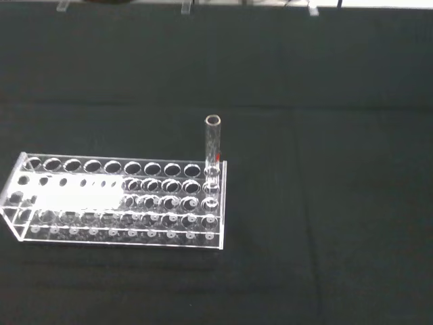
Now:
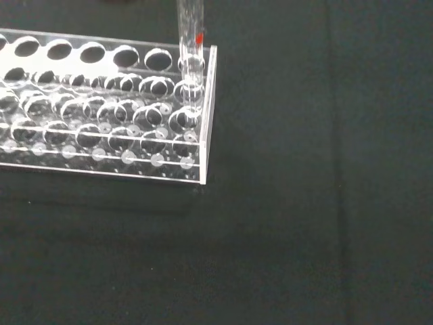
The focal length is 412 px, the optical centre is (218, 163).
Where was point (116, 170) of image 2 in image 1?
[163, 243]
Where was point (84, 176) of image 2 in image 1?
[141, 248]
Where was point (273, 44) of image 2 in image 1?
[261, 159]
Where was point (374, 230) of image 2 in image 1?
[337, 275]
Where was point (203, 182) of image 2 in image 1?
[221, 248]
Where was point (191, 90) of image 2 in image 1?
[211, 188]
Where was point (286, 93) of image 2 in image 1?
[272, 190]
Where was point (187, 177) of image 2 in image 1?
[210, 244]
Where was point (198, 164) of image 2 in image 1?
[218, 232]
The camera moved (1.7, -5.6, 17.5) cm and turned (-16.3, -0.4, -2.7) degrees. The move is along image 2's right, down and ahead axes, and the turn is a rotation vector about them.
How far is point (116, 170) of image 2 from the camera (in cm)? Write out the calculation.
In image 1: (163, 243)
Lens distortion: small
Corrected for the turn = (163, 243) rotated by (16.3, 0.4, 2.7) degrees = (166, 122)
Shift in x = 166 − 116 = 50 px
Pixels from centre = 166 − 218 = -52 px
Depth = (focal length × move right − pixels from centre × move ahead) / shift = (412 × 1.7 − (-52) × 17.5) / 50 = (700.4 − (-910)) / 50 = 1610.4 / 50 = 32.2 cm
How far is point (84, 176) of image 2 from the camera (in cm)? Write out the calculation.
In image 1: (141, 248)
Lens distortion: small
Corrected for the turn = (141, 248) rotated by (16.3, 0.4, 2.7) degrees = (144, 126)
Shift in x = 144 − 84 = 60 px
Pixels from centre = 144 − 218 = -74 px
Depth = (focal length × move right − pixels from centre × move ahead) / shift = (412 × 1.7 − (-74) × 17.5) / 60 = (700.4 − (-1295)) / 60 = 1995.4 / 60 = 33.3 cm
